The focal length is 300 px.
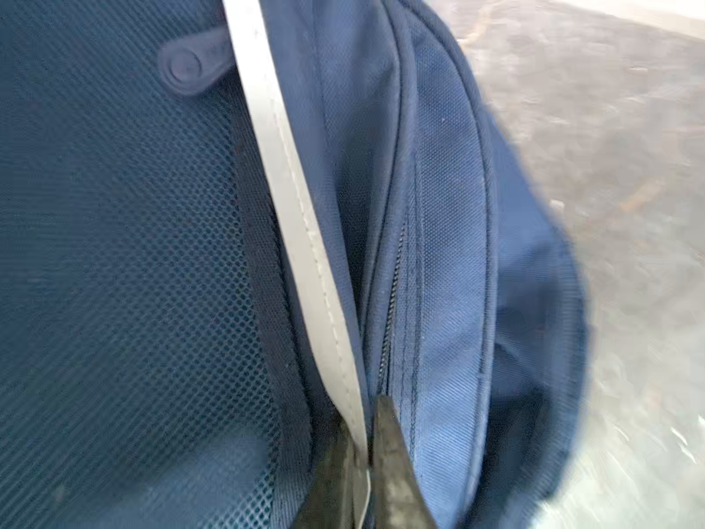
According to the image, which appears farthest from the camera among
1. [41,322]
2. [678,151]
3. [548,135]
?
[678,151]

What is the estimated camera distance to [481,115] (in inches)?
4.47

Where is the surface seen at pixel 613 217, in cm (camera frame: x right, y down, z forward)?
(23.8, -4.0, 25.8)

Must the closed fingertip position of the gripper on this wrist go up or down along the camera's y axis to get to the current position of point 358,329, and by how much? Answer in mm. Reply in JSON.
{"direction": "up", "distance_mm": 29}

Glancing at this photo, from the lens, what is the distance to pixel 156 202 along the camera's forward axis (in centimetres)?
8.7

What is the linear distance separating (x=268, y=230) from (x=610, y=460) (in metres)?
0.340

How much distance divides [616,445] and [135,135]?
385 mm

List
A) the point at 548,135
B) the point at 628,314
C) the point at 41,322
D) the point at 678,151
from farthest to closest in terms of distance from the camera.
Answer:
1. the point at 678,151
2. the point at 628,314
3. the point at 548,135
4. the point at 41,322

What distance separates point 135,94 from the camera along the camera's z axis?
86mm

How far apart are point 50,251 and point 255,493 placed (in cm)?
8.4

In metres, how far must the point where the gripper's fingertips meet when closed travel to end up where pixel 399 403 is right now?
0.015

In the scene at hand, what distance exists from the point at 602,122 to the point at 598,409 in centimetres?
23.8

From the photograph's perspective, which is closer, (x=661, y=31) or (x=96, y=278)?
(x=96, y=278)

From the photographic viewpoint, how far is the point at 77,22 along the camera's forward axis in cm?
8.4

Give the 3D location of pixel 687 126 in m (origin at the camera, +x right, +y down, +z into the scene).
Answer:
(0.359, -0.138, 0.296)

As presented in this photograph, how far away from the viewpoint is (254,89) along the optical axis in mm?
78

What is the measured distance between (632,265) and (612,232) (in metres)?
0.039

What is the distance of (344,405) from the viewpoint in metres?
0.084

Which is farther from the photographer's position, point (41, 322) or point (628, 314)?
point (628, 314)

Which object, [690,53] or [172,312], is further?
[690,53]

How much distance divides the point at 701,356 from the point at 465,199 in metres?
0.385

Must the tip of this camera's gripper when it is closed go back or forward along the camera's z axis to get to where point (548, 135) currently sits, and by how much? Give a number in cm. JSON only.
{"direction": "forward", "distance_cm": 14.0}

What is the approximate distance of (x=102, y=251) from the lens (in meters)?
0.084

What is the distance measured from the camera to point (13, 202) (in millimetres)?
81

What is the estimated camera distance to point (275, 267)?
0.307 feet

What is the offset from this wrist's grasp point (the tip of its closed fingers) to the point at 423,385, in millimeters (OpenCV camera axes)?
(23, -7, 13)

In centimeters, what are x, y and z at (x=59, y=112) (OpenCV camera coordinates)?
(-8.1, -4.0, 8.4)
